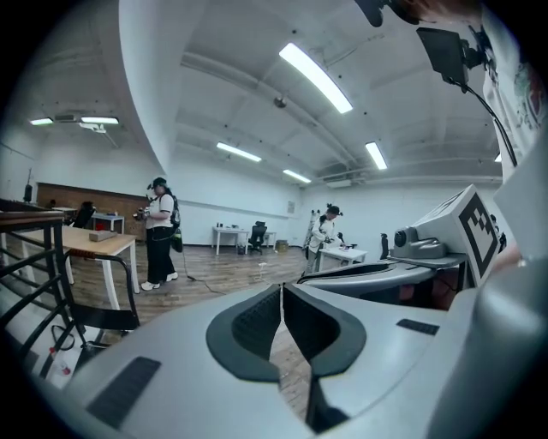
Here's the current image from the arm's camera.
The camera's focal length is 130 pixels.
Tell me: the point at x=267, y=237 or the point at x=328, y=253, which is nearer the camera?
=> the point at x=328, y=253
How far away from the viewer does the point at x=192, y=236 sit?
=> approx. 13.2 feet
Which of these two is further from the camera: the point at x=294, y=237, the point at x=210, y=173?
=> the point at x=294, y=237
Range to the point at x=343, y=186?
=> approx. 16.2 feet
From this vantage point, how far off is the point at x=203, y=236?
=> approx. 13.9 feet
